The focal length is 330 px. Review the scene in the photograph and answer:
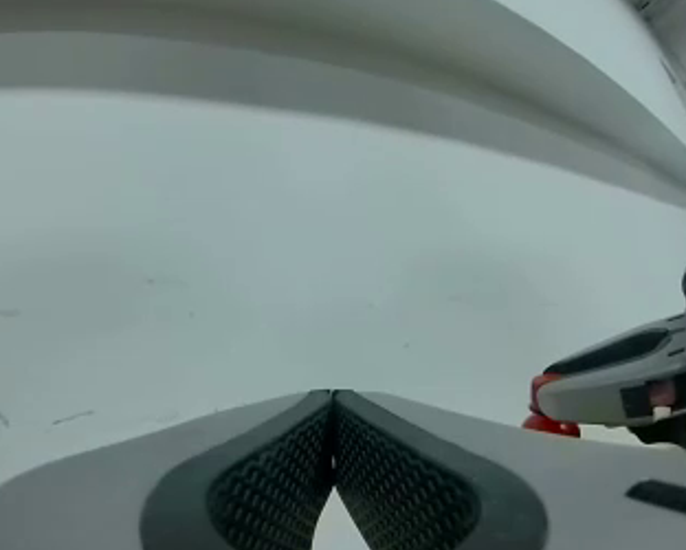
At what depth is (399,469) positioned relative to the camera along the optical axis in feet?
0.250

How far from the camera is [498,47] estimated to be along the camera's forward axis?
456mm

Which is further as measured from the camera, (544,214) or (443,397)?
(544,214)

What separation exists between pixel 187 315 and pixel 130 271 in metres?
0.070

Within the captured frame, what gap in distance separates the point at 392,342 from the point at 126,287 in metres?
0.290

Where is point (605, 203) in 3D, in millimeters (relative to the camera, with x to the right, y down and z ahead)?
(667, -160, 704)

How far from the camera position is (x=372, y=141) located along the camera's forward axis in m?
0.424

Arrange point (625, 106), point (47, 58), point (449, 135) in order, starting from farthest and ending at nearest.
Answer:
1. point (625, 106)
2. point (449, 135)
3. point (47, 58)

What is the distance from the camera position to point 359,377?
365 mm

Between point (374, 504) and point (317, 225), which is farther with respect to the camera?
point (317, 225)

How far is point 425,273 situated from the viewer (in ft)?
1.391

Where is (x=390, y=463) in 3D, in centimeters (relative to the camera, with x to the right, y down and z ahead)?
(1.2, 4.7, 7.9)

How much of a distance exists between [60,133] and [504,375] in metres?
0.637

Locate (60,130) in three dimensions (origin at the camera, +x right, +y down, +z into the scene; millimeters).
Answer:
(-303, -144, 266)

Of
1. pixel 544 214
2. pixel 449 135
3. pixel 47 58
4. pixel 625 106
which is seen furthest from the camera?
pixel 625 106

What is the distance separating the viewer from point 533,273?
1.703 feet

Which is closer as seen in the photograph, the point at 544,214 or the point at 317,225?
the point at 317,225

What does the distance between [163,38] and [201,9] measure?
2.84 inches

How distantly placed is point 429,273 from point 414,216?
0.079 metres

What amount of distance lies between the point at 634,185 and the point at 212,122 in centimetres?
119.4

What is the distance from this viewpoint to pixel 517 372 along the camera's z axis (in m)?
0.467

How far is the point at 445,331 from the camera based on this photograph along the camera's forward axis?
42.3 centimetres

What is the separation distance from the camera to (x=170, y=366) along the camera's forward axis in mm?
290
